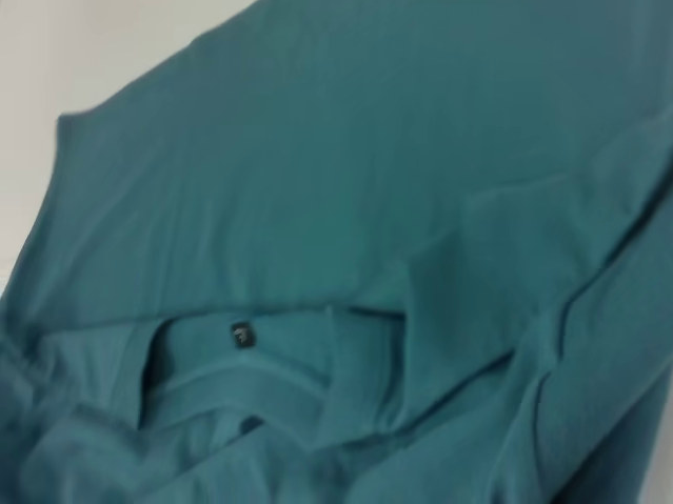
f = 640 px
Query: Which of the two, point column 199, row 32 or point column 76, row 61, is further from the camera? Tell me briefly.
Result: Farther: point column 76, row 61
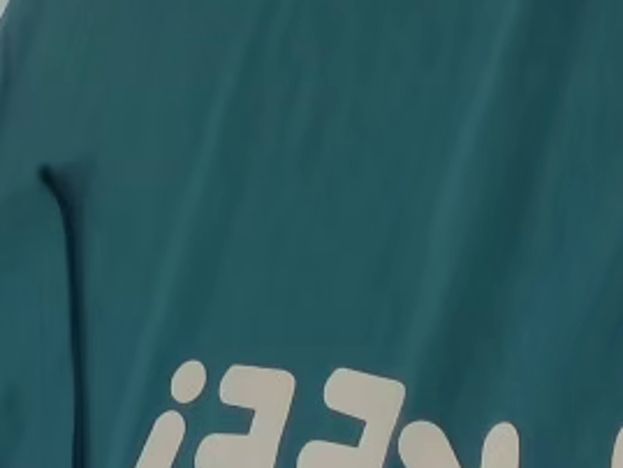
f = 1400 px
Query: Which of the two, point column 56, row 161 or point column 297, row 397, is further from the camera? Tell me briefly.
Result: Farther: point column 56, row 161
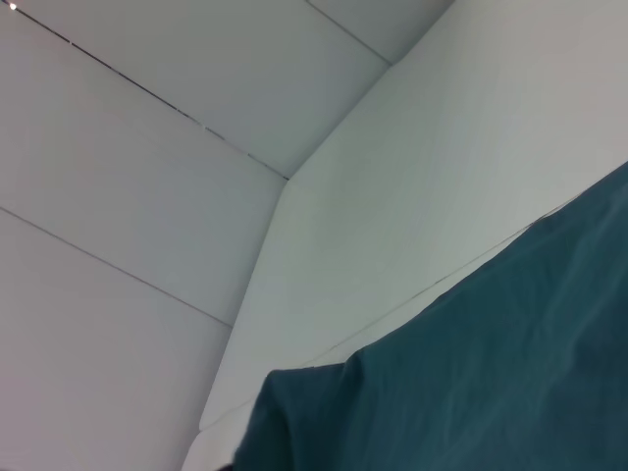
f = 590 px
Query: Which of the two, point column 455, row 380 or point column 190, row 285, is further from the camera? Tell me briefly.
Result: Farther: point column 190, row 285
